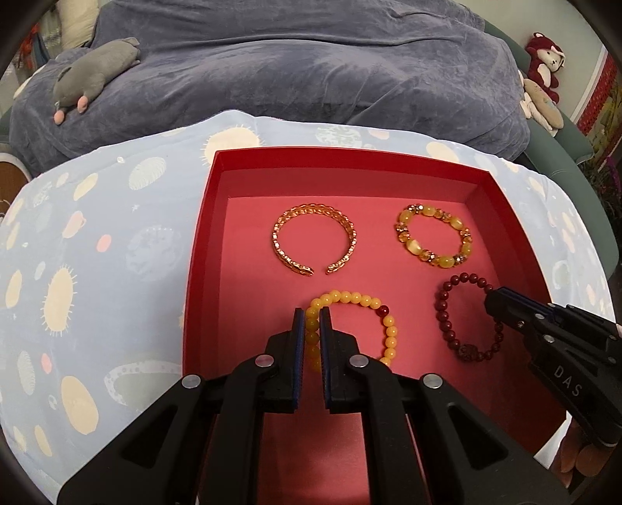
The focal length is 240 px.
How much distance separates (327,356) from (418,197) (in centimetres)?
18.0

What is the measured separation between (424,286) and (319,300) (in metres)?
0.083

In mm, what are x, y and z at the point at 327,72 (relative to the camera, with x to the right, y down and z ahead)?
(45, -504, 529)

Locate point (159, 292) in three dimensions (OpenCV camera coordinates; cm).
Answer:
(-10.7, 2.8, 14.2)

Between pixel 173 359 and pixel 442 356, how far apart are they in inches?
7.13

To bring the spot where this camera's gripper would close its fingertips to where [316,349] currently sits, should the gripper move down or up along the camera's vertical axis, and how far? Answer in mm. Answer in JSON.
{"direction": "down", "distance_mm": 23}

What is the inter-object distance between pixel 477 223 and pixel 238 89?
0.630m

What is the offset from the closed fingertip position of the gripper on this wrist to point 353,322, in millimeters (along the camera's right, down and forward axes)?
(27, 10, 17)

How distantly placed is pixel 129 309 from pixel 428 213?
10.10 inches

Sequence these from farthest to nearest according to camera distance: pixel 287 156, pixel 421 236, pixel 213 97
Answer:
pixel 213 97 → pixel 421 236 → pixel 287 156

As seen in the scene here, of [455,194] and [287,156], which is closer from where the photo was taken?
[287,156]

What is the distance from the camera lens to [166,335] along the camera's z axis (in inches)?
5.06

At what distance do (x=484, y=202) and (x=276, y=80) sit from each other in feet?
1.942

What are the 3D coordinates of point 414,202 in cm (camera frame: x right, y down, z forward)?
(9.6, -4.7, 20.5)

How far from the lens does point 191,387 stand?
63mm

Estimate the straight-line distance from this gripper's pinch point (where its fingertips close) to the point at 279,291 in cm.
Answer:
3.1

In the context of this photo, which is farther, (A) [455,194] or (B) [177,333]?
(A) [455,194]

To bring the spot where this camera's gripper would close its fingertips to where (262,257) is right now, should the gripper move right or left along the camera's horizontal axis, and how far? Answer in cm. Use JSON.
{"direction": "left", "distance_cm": 3.3}

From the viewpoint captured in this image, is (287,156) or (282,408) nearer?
(282,408)

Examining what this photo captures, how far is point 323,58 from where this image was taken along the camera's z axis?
0.541 m

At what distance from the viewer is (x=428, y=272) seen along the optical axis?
0.171 meters

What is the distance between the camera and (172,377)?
116 mm

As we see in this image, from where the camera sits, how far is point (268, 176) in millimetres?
172

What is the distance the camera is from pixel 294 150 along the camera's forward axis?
0.156 metres

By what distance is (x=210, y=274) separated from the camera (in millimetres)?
132

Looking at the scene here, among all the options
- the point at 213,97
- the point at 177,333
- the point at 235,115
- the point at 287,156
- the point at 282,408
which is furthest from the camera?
the point at 213,97

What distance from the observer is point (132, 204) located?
176 millimetres
